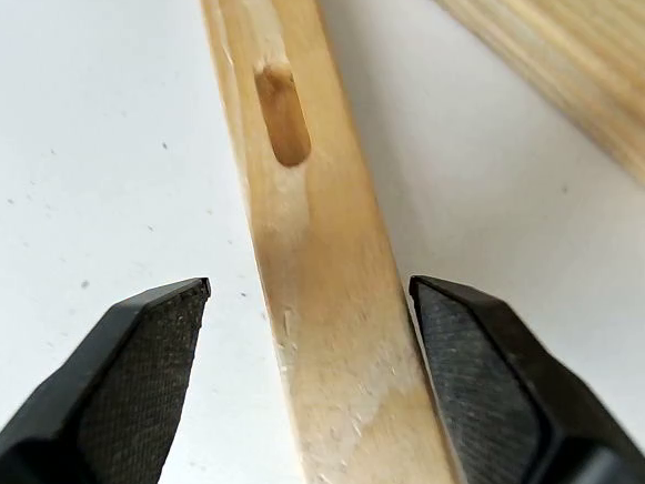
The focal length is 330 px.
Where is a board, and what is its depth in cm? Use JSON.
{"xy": [372, 450], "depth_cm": 8.5}
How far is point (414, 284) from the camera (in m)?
0.094
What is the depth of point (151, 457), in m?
0.069
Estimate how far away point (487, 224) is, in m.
0.122
